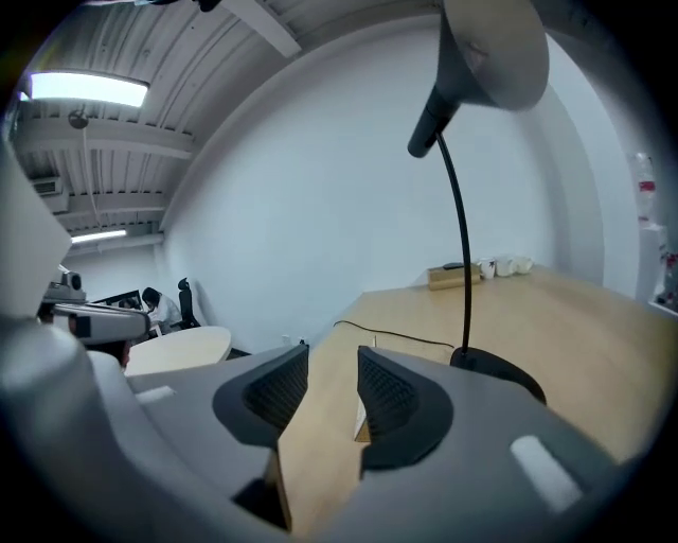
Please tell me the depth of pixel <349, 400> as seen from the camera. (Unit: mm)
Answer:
Approximately 249 mm
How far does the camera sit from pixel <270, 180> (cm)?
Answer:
Approximately 106.6 cm
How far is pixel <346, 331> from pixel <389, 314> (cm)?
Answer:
Approximately 17.3 cm
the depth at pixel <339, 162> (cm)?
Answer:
Approximately 84.1 cm
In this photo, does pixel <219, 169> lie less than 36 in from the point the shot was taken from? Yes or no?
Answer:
No
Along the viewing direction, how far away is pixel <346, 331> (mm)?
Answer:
Approximately 524 mm
